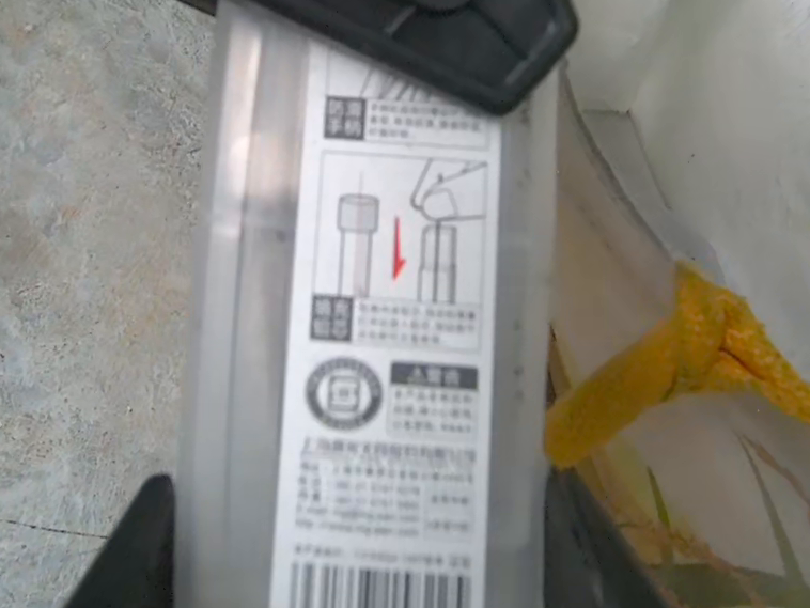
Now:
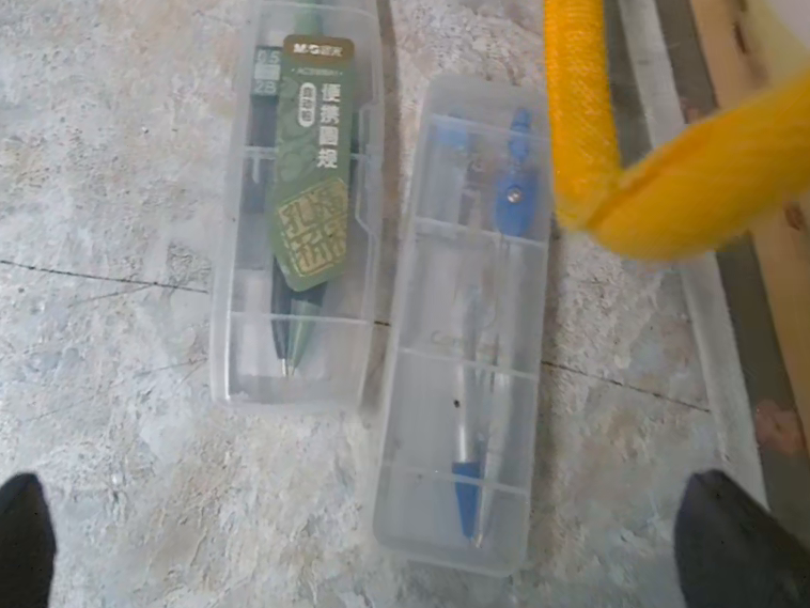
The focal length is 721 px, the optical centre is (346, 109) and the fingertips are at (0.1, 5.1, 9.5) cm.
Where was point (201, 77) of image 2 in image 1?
[175, 365]
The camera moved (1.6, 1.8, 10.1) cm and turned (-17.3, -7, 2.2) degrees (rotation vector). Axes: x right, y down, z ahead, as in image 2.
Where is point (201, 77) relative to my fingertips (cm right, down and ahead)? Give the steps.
In image 1: (175, 365)
Lens distortion: small
With the camera's turn undone = (175, 365) rotated by (17.3, 7, -2.2) degrees = (279, 139)
Parallax in x = 279 - 201 = 78 px
Pixels from centre = 279 - 346 = -67 px
Depth = (focal length × move right - pixels from centre × move ahead) / parallax = (721 × 1.6 - (-67) × 10.1) / 78 = (1153.6 - (-676.7)) / 78 = 1830.3 / 78 = 23.5 cm
Right of the camera = (x - centre x) × depth / focal length = (201 - 346) × 23.5 / 721 = -4.7 cm
Down from the camera = (y - centre y) × depth / focal length = (77 - 109) × 23.5 / 721 = -1.0 cm
Offset = (right, down, depth) - fingertips = (-4.7, -1.0, 23.5) - (0.1, 5.1, 9.5) = (-4.8, -6.1, 14.0) cm
Between the fingers? no
